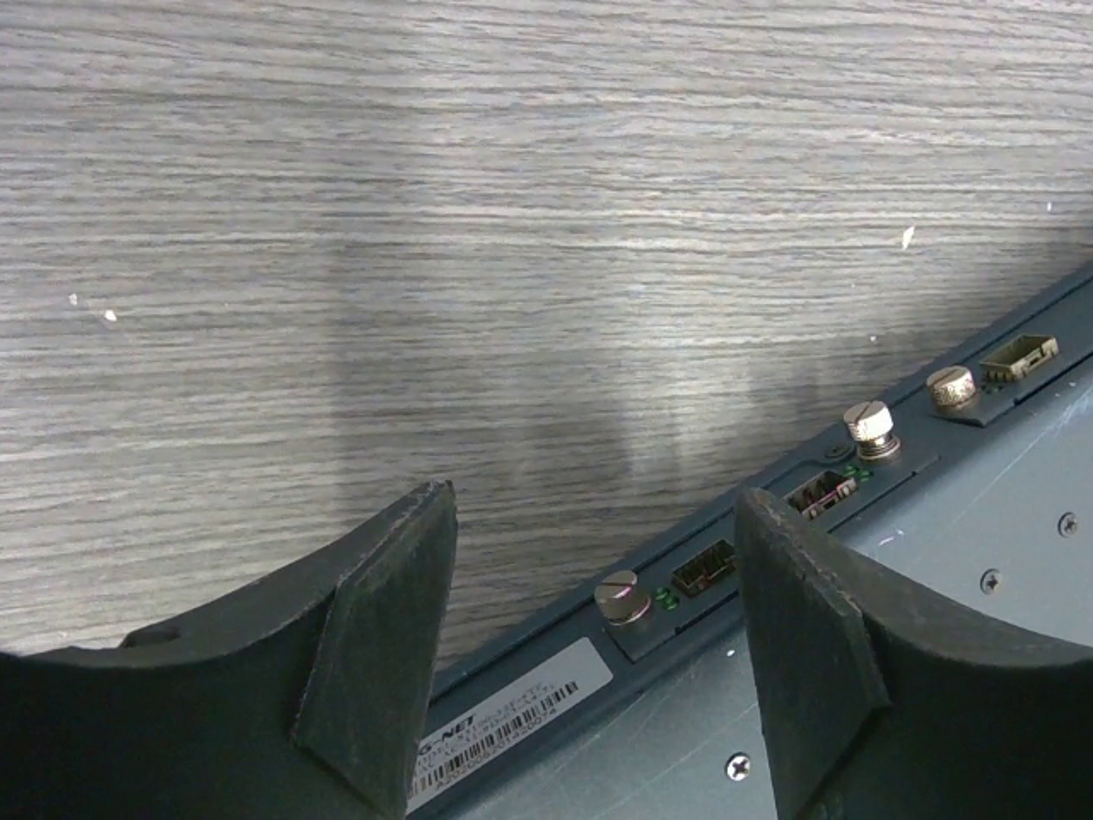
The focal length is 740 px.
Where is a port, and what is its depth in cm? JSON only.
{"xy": [1018, 357], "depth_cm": 17.0}
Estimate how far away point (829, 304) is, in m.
0.19
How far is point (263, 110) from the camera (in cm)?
14.4
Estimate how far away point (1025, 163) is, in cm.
20.1
